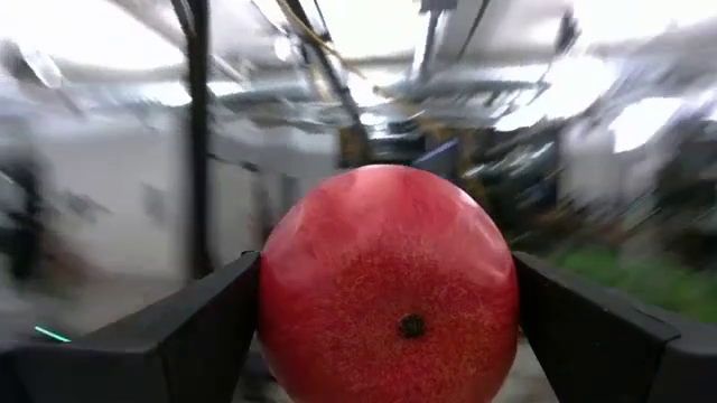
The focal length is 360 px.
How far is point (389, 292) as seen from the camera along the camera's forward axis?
83 millimetres

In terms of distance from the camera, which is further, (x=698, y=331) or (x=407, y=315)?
(x=407, y=315)

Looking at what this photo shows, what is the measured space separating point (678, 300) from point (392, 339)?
433.2cm

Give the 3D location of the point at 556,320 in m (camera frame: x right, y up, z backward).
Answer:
(0.047, -0.027, -0.083)

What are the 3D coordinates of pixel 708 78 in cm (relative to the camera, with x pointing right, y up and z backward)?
(317.3, 112.7, -318.5)

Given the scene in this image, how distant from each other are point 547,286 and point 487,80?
4304 millimetres

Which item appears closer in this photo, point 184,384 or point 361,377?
point 184,384

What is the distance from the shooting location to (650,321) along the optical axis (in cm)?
6.4

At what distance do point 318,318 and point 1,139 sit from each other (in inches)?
175.99

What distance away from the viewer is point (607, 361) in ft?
0.225

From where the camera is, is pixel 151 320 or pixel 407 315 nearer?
pixel 151 320

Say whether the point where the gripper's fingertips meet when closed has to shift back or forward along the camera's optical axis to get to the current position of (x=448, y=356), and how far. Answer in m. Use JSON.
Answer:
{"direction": "back", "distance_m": 0.024}

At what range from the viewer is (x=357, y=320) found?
3.29 inches

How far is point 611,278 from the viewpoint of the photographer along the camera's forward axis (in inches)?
131.95

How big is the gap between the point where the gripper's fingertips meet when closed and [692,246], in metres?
4.343

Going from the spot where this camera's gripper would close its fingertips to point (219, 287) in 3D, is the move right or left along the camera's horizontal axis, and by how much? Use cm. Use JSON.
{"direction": "left", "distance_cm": 4.0}

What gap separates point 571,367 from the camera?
0.078 m

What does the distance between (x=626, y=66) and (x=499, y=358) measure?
4.495 meters

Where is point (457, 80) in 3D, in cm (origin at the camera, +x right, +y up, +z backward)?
(113.8, 137.6, -393.8)

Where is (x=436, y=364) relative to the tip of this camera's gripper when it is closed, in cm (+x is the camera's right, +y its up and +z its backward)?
(0.9, -1.9, 2.5)

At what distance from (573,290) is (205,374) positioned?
7.9cm

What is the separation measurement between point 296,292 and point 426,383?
0.037 meters

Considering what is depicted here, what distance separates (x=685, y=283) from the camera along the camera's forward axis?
10.458 feet

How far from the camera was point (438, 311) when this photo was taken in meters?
0.084

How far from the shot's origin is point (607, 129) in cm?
350.2
